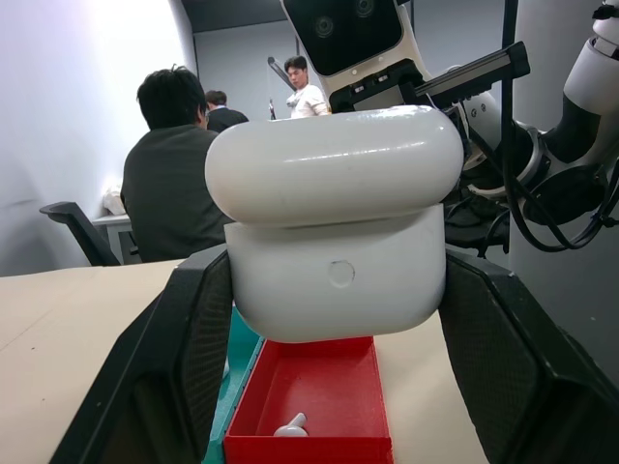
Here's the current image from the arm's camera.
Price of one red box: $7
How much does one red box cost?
One red box costs $7.
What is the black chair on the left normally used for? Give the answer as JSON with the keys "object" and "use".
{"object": "chair", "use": "sitting"}
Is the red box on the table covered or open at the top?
The red box is open at the top.
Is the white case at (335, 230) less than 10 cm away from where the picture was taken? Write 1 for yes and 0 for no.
1
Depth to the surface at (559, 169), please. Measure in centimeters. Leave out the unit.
29.4
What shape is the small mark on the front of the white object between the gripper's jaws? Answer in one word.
Circle
